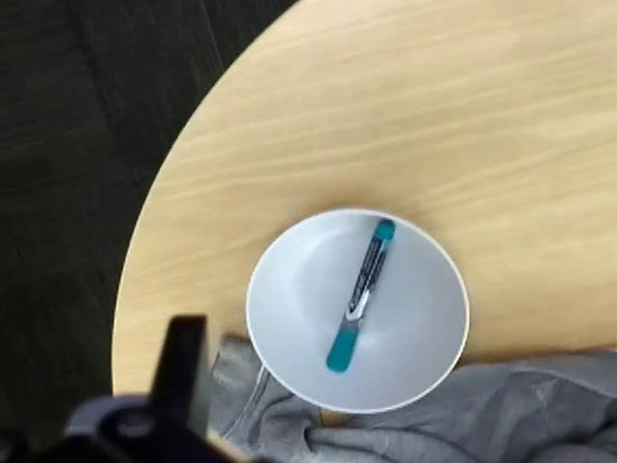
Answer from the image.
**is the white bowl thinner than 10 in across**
Yes

